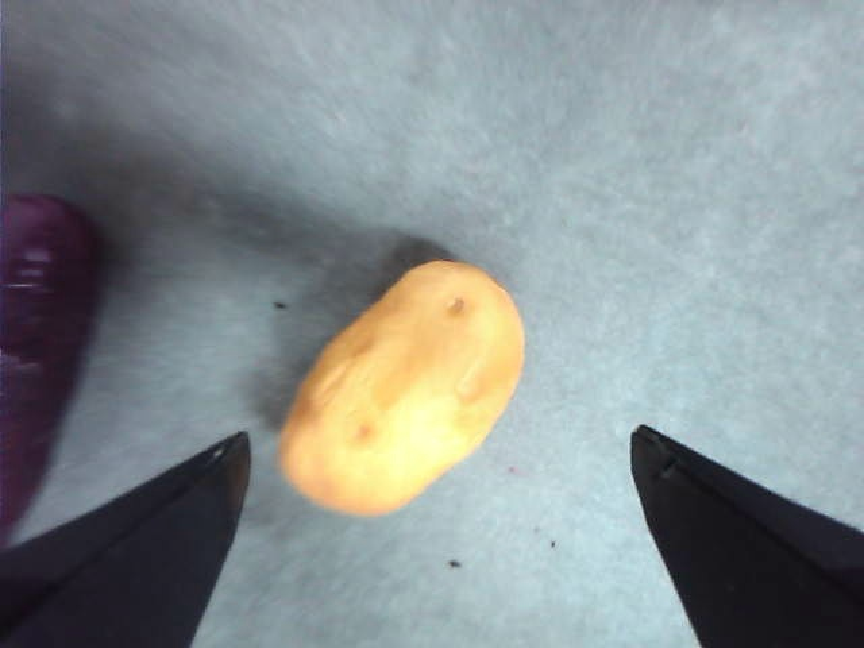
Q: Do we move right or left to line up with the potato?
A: left
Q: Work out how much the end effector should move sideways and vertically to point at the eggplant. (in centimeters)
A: left by 13.5 centimeters / up by 0.0 centimeters
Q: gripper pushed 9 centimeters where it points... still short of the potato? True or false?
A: false
